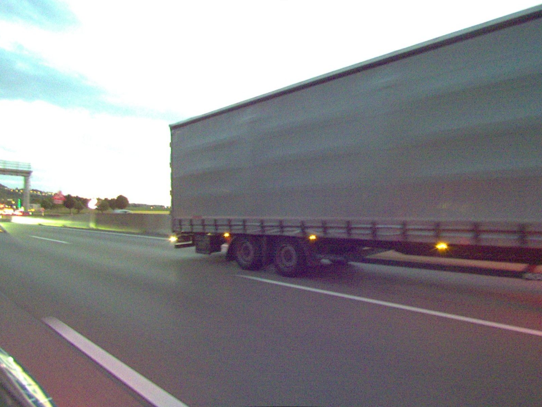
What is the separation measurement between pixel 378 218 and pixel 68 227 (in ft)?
97.4

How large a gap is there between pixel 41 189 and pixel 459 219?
41993 millimetres

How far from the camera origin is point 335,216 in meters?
6.28

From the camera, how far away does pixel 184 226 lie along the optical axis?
9.67 m

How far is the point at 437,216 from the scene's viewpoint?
5.02 m

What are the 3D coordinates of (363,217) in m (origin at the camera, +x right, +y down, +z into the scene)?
(1.63, 0.24, 5.88)

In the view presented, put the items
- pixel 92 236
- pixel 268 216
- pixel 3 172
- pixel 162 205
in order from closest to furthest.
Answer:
pixel 268 216, pixel 162 205, pixel 92 236, pixel 3 172

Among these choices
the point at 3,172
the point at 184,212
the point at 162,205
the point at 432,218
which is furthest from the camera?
the point at 3,172

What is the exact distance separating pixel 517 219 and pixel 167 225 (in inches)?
345

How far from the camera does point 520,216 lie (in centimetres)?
431

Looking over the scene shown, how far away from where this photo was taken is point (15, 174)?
44.4 m

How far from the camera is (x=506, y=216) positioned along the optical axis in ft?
14.5

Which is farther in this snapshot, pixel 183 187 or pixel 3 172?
pixel 3 172

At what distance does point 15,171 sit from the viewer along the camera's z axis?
44.3m

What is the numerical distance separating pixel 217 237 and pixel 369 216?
4.63m

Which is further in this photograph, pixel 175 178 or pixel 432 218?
pixel 175 178

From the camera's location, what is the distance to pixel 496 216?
4500 millimetres

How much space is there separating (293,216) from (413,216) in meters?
2.47

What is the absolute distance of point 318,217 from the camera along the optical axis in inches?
258

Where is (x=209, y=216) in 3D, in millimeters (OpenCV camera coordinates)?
(-1587, 325, 8889)

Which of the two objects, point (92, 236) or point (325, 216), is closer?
point (325, 216)

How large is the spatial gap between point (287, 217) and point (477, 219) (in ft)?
11.6

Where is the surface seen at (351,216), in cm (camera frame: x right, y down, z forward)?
(145, 23, 606)
